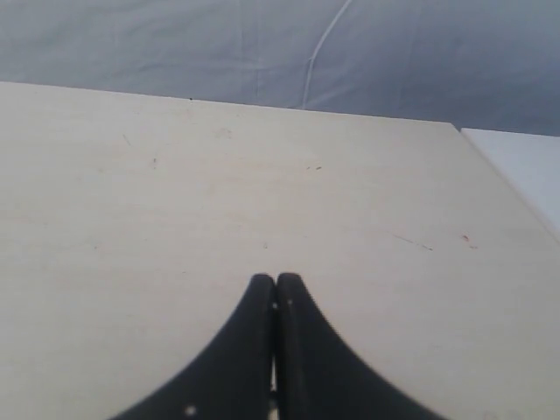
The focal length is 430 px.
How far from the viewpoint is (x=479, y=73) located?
731mm

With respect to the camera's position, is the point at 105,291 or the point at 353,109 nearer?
the point at 105,291

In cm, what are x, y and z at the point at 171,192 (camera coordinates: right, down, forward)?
(-11.0, 0.1, 44.2)

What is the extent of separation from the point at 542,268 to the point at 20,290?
1.479ft

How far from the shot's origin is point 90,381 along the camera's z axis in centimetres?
27.1

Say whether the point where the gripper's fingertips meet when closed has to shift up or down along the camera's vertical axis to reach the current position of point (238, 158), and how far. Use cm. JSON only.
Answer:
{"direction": "up", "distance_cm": 7.2}

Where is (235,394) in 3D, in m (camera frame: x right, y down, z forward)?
(-0.006, 0.030, 0.064)

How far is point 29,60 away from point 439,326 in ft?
2.38

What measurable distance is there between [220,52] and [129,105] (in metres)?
0.19

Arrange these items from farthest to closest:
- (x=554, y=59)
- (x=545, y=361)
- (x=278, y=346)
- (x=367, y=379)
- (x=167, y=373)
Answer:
(x=554, y=59) > (x=545, y=361) > (x=167, y=373) > (x=278, y=346) > (x=367, y=379)

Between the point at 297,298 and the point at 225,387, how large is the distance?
0.119 feet

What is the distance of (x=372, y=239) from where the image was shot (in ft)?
1.37

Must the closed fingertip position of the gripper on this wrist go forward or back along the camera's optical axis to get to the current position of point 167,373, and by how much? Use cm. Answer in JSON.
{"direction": "forward", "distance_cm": 16.1}

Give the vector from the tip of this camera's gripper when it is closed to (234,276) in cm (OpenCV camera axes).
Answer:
(-3.6, 3.8, 23.6)

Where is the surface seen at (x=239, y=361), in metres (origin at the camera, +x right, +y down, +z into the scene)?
(-0.007, 0.029, 0.075)

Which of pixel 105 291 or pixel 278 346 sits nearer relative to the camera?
pixel 278 346

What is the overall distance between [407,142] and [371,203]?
0.584 feet

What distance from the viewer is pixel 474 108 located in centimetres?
77.0

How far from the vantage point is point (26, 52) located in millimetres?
704

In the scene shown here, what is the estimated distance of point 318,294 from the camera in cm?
35.1

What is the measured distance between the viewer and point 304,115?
63.5 cm

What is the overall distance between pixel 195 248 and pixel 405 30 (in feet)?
1.68

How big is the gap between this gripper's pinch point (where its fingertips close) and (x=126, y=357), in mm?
209

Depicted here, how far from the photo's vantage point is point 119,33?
0.69 metres

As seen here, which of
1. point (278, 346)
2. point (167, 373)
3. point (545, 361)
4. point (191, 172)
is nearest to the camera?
point (278, 346)

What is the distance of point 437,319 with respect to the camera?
345 mm

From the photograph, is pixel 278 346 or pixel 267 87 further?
pixel 267 87
